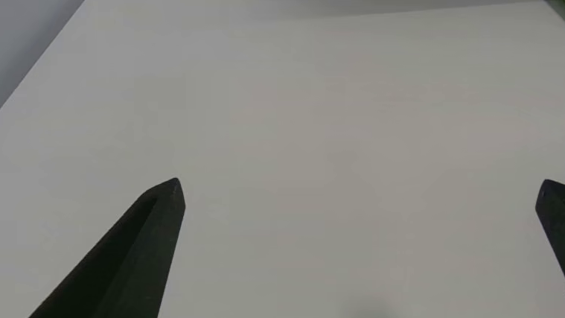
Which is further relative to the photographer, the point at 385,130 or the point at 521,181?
the point at 385,130

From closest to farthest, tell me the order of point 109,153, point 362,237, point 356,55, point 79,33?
point 362,237 → point 109,153 → point 356,55 → point 79,33

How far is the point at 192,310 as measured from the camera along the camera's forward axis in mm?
210

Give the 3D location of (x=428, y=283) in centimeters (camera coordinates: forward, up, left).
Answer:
(20.2, -5.4, -6.4)

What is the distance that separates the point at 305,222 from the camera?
0.790 ft

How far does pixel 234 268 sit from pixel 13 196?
0.494ft

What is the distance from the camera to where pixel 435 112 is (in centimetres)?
29.6

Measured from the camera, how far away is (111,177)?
0.951ft

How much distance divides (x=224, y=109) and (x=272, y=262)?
138mm

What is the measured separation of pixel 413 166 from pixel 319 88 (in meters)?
0.101

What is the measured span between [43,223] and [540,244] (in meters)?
0.254

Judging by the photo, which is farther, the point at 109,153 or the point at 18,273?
the point at 109,153

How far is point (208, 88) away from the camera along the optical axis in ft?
1.157

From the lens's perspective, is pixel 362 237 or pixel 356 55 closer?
pixel 362 237

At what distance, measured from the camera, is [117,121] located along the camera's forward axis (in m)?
0.336

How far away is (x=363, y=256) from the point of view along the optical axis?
21.9 cm

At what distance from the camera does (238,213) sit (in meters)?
0.252

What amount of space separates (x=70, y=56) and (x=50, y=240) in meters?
0.214

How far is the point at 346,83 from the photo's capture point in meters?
0.335

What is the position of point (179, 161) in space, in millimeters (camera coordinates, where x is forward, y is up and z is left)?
(292, -2, 61)

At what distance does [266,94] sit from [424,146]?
0.118 meters

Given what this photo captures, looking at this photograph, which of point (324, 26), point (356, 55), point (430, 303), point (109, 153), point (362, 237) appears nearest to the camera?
point (430, 303)

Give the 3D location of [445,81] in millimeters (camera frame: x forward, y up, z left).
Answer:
(321, 52, -110)
